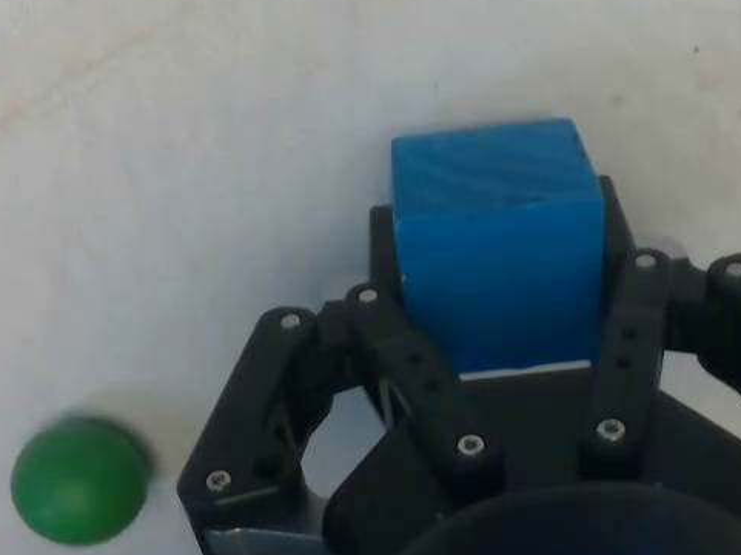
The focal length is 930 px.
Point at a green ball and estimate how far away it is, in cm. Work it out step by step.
Pixel: (79, 484)
Endpoints: (80, 418), (80, 544)
Size in the image = 544 - 418 = 126 px
Real size ≈ 4.2 cm
Depth = focal length * real size / size in the image = 930 * 4.2 / 126 = 31.0 cm
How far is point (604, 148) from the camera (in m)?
0.271
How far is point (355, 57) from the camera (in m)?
0.256
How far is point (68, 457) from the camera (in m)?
0.305
